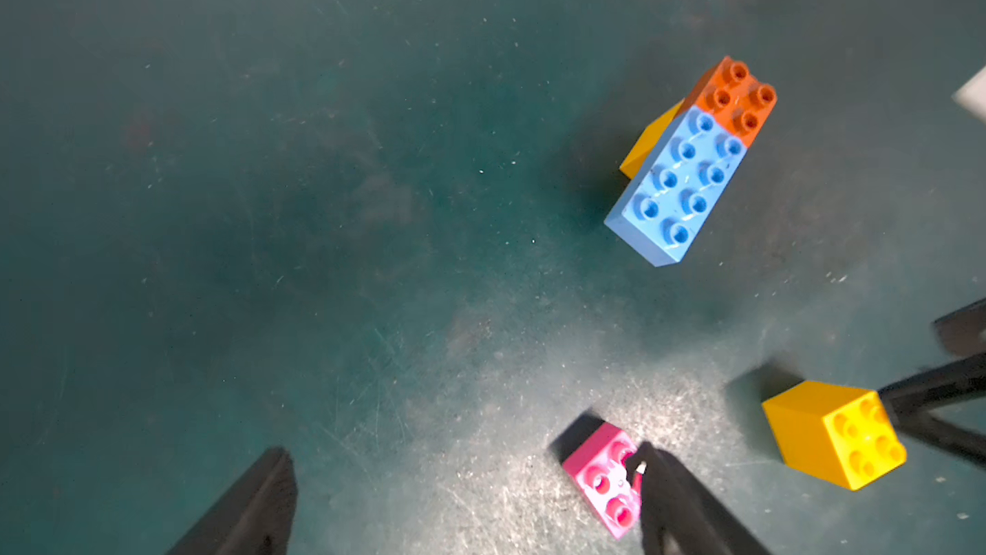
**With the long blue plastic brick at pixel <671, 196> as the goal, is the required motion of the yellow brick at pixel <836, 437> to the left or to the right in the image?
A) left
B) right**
A

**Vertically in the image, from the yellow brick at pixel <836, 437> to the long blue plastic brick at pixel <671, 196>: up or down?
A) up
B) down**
A

